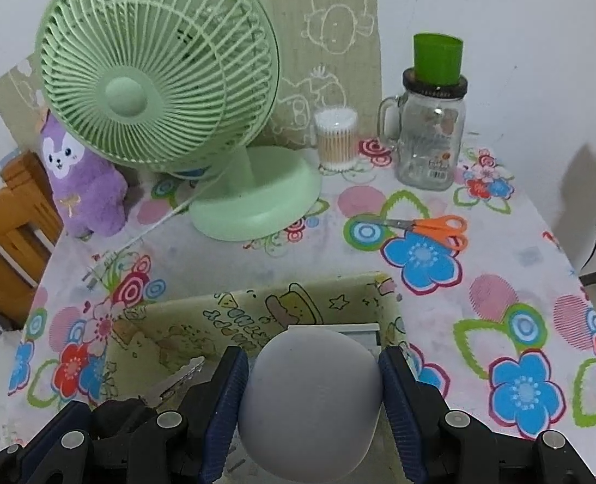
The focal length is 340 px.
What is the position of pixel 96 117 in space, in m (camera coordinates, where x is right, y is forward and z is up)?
(-0.161, 0.220, 0.102)

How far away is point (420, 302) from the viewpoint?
29.3 centimetres

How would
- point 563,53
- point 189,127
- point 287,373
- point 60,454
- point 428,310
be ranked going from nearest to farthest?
point 60,454
point 287,373
point 189,127
point 428,310
point 563,53

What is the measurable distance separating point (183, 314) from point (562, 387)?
32.2 centimetres

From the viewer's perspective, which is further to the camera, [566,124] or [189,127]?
[566,124]

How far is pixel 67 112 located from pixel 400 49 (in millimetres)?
402

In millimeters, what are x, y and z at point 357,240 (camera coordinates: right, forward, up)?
(64, 356, 2)

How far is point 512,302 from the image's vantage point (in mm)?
273

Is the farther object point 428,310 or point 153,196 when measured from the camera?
point 153,196

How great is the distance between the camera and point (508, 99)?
17.33 inches

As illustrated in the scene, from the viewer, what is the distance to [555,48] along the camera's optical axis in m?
0.36

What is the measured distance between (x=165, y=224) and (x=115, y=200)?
0.09 metres

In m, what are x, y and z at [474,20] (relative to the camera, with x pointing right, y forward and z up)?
(0.239, 0.348, 0.320)

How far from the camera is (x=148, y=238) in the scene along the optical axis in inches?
16.37

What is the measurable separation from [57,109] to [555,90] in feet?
2.30

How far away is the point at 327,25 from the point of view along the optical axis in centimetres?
36.6

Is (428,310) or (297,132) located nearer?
(428,310)

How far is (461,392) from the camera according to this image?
0.754 ft

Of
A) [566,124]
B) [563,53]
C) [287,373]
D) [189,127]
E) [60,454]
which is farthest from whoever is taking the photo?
[566,124]

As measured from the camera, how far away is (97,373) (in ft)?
0.96

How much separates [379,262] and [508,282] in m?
0.14

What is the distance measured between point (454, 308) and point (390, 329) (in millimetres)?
133

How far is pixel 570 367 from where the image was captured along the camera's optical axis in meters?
0.22
